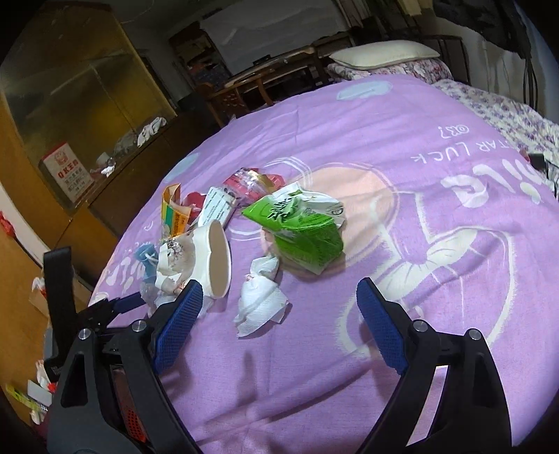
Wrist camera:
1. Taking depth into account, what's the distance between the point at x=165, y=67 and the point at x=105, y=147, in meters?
2.050
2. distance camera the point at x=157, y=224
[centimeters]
41.1
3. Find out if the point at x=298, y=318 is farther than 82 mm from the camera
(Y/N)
Y
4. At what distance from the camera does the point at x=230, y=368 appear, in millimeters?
147
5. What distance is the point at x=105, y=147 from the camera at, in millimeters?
1108
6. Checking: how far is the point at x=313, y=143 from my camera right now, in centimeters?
33.8
